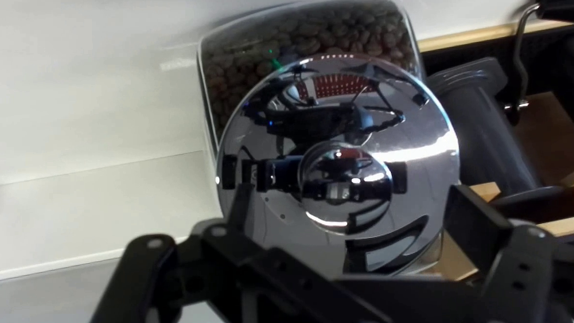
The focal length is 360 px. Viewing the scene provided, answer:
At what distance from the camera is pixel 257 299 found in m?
0.095

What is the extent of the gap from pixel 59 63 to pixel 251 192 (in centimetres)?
22.0

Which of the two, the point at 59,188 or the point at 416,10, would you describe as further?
the point at 59,188

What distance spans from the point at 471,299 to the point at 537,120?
0.377 meters

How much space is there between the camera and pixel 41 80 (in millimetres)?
283

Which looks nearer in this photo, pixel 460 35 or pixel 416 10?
pixel 416 10

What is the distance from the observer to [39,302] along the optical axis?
1.156ft

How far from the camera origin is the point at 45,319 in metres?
0.345

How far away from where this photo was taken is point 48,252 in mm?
358

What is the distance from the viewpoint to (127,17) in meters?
0.251

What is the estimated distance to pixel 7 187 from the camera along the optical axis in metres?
0.389

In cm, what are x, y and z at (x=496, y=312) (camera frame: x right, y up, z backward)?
(4.3, -3.1, -7.3)

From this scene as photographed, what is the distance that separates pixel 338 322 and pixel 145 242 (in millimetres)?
63

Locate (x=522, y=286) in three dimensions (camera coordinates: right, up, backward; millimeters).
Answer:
(55, -29, -84)

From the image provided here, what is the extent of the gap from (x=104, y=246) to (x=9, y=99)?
160mm

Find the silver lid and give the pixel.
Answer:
(340,133)

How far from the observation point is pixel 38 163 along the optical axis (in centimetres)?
37.0

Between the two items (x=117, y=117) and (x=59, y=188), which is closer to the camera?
(x=117, y=117)
